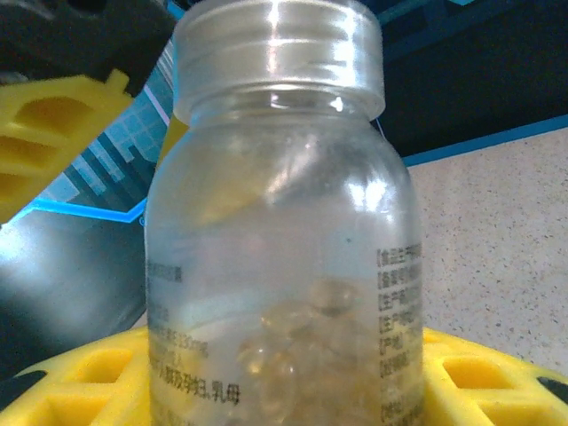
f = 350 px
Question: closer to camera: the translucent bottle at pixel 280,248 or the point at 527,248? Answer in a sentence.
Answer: In this photo, of the translucent bottle at pixel 280,248 and the point at 527,248, the one closer to the camera is the translucent bottle at pixel 280,248.

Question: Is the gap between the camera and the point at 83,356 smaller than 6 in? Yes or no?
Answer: Yes

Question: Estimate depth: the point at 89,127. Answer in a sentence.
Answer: Measured from the camera, the point at 89,127 is 66 mm away.

